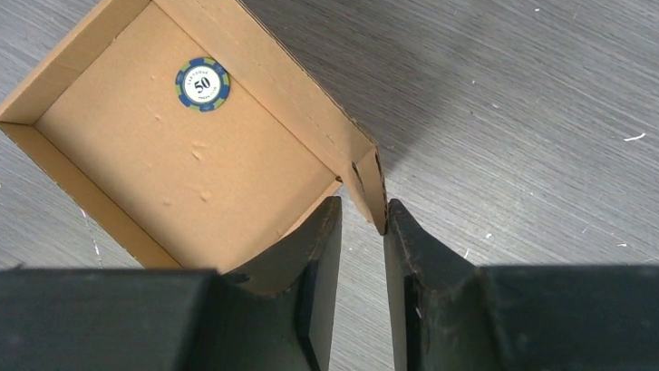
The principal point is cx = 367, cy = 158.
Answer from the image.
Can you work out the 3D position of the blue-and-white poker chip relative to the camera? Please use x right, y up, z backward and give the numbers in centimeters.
-12.1, 5.5, -28.8
